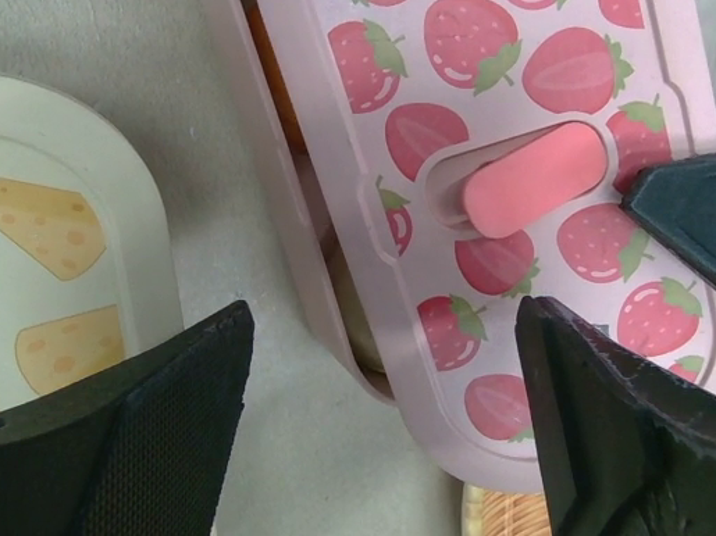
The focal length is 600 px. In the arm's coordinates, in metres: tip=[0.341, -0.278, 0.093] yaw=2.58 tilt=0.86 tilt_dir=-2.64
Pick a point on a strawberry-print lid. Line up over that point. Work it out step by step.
Strawberry-print lid: at (469, 29)
Where the gripper would land: (386, 300)
Offset right in the image ~ 0.016 m
Offset up in the image ~ 0.067 m
Image right, in the arm's axes = (cos(yaw), sin(yaw)) = (cos(2.58), sin(2.58)) = (-0.846, 0.533)
Image up, in the arm's axes = (-sin(yaw), cos(yaw)) = (-0.533, -0.846)
Move = offset right * image right + offset up * image up = 0.016 * (-0.846, 0.533) + 0.067 * (-0.533, -0.846) = (-0.049, -0.048) m
New position = tip + move = (0.341, -0.278) + (-0.049, -0.048) = (0.292, -0.326) m
Distance to move = sqrt((-0.049)**2 + (-0.048)**2) = 0.069 m
Lined up before the move (within 0.02 m)? 0.069 >= 0.02, so no
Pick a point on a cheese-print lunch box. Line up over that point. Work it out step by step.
Cheese-print lunch box: at (3, 285)
Where the gripper would land: (386, 300)
Offset right in the image ~ -0.082 m
Offset up in the image ~ 0.009 m
Image right, in the arm's axes = (cos(yaw), sin(yaw)) = (cos(2.58), sin(2.58)) = (-0.846, 0.533)
Image up, in the arm's axes = (-sin(yaw), cos(yaw)) = (-0.533, -0.846)
Move = offset right * image right + offset up * image up = -0.082 * (-0.846, 0.533) + 0.009 * (-0.533, -0.846) = (0.065, -0.051) m
New position = tip + move = (0.341, -0.278) + (0.065, -0.051) = (0.406, -0.329) m
Distance to move = sqrt(0.065**2 + (-0.051)**2) = 0.083 m
Lined up before the move (within 0.02 m)? 0.083 >= 0.02, so no
